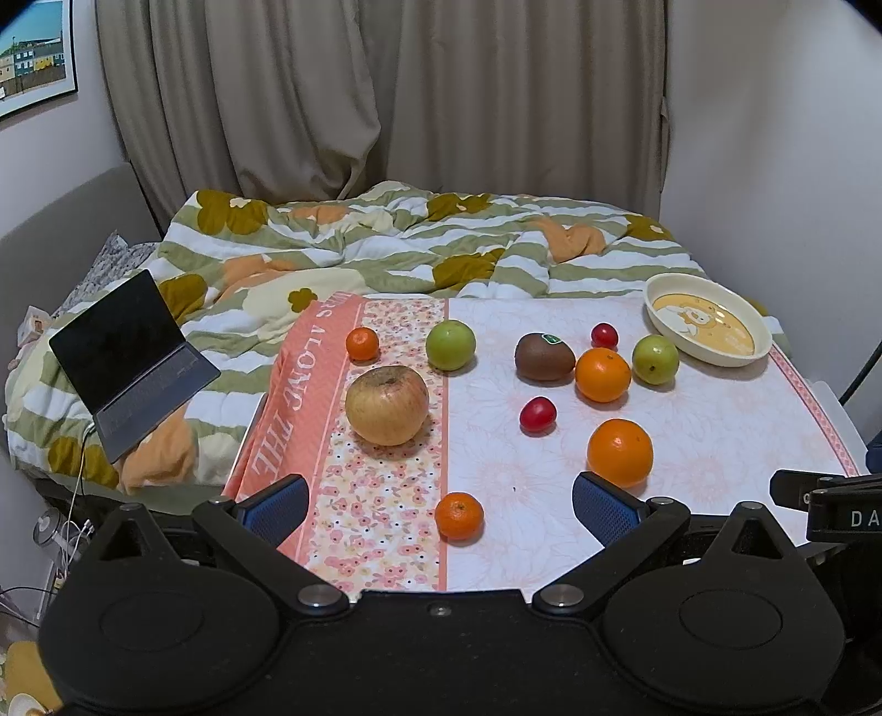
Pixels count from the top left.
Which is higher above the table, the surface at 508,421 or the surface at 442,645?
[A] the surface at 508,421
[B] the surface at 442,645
B
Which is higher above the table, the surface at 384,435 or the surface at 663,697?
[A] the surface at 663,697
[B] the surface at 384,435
A
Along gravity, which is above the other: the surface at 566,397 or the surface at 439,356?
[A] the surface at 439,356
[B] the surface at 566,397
A
